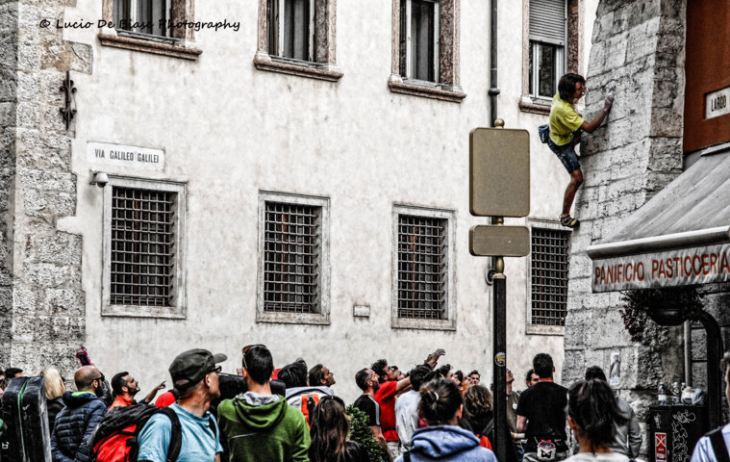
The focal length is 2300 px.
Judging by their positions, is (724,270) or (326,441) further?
(724,270)

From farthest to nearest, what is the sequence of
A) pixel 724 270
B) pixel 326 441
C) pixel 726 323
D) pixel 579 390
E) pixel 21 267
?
1. pixel 21 267
2. pixel 726 323
3. pixel 724 270
4. pixel 326 441
5. pixel 579 390

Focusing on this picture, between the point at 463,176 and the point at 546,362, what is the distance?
1848 cm

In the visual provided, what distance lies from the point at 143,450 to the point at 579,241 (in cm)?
1224

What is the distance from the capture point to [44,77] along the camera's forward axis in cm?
3107

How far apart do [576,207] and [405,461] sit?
501 inches

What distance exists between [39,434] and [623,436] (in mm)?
5768

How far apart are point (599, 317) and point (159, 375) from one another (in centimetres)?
1159

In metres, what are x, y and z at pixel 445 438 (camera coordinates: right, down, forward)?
(0.35, 0.90, 9.99)

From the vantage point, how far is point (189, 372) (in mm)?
10928

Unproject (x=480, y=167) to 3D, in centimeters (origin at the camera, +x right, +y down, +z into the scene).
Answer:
(77, -42, 1546)

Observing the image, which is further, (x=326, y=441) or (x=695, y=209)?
(x=695, y=209)

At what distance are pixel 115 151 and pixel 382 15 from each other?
6722 mm

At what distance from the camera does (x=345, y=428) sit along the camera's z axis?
13.6 m

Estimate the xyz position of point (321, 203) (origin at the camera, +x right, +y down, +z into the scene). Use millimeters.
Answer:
(-662, -419, 35215)

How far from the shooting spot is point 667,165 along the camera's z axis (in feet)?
68.2

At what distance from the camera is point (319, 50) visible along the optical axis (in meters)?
35.9

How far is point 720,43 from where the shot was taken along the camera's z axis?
19821mm

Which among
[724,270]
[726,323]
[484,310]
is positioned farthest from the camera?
[484,310]

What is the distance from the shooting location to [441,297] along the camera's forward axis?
124 ft

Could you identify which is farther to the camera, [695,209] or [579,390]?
[695,209]

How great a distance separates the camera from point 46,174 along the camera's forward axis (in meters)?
30.9

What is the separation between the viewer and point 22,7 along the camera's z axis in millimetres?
30889
